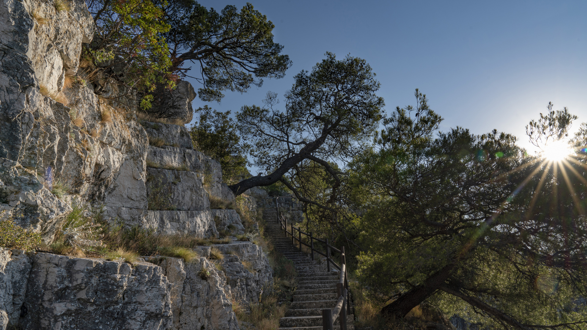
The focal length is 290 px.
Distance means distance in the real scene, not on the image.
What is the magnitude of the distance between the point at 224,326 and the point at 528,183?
6.99 metres

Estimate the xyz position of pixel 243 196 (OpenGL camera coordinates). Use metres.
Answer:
(-3.24, -2.03, -18.44)

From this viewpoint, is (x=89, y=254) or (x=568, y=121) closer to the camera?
(x=89, y=254)

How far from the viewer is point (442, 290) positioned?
8016 mm

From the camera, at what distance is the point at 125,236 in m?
5.93

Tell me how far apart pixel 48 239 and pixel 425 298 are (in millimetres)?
9654

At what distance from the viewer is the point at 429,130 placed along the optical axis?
867 cm

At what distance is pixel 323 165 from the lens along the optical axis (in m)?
13.0

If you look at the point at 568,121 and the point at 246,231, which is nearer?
the point at 568,121

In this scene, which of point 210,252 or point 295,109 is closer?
point 210,252

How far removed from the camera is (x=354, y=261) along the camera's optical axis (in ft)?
57.5

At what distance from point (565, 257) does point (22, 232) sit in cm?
921

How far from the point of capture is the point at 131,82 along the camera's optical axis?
8.03 meters

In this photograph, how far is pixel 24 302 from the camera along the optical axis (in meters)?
3.47

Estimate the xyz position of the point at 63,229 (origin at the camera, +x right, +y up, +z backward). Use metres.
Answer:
(-3.54, -0.99, -4.41)

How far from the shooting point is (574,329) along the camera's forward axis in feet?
19.7

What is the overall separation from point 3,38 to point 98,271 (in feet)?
11.8

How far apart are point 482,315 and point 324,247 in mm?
11624

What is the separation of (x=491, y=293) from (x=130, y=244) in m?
8.50

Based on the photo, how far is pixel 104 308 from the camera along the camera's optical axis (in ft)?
12.6

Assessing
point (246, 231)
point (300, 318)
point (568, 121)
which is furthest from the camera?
point (246, 231)

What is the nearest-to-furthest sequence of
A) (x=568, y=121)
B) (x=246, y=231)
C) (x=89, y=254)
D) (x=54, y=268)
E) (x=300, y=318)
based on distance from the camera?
(x=54, y=268) → (x=89, y=254) → (x=568, y=121) → (x=300, y=318) → (x=246, y=231)

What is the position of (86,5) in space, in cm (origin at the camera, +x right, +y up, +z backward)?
(-467, 361, -646)
